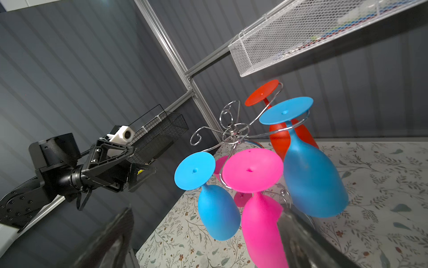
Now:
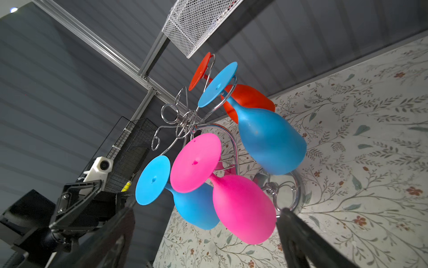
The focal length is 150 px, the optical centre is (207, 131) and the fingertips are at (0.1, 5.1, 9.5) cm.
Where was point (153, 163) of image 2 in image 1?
[196, 156]
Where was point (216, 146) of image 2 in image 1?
[276, 163]
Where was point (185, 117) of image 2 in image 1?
[236, 127]
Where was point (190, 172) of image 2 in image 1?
[244, 177]
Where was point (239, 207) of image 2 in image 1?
[272, 231]
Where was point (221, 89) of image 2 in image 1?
[293, 118]
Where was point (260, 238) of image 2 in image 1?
out of view
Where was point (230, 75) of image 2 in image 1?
[304, 107]
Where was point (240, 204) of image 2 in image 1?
[274, 228]
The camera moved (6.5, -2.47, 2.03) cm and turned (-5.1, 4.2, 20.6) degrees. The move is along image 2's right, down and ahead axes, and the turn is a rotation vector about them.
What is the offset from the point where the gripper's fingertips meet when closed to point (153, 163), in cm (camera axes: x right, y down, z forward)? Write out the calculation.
In image 1: (196, 156)
Lens distortion: small
With the camera's turn undone = (196, 156) rotated by (5.1, -4.2, -20.6) degrees = (192, 147)
Shift in x = 192 - 153 = 39 px
Pixels from centre = 192 - 207 = -15 px
Depth = (focal length × move right - pixels from centre × move ahead) / shift = (150 × 6.5 - (-15) × 2.03) / 39 = (975 - (-30.45)) / 39 = 1005.45 / 39 = 25.8 cm
Right of the camera ≈ -9.2 cm
Down from the camera ≈ 5.1 cm
Offset = (right, down, depth) - fingertips = (-9.2, 5.1, 25.8) - (0.1, 5.1, 9.5) = (-9.3, 0.0, 16.3) cm
Is that point where the fingertips would close? no
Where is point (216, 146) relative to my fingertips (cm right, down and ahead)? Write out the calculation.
In image 1: (276, 163)
Lens distortion: small
With the camera's turn undone = (276, 163) rotated by (5.1, -4.2, -20.6) degrees = (267, 126)
Shift in x = 267 - 216 = 51 px
Pixels from centre = 267 - 207 = 60 px
Depth = (focal length × move right - pixels from centre × move ahead) / shift = (150 × 6.5 - 60 × 2.03) / 51 = (975 - 121.8) / 51 = 853.2 / 51 = 16.7 cm
Right of the camera ≈ 1.0 cm
Down from the camera ≈ 1.5 cm
Offset = (right, down, depth) - fingertips = (1.0, 1.5, 16.7) - (0.1, 5.1, 9.5) = (0.9, -3.6, 7.2) cm
Is that point where the fingertips would close? no
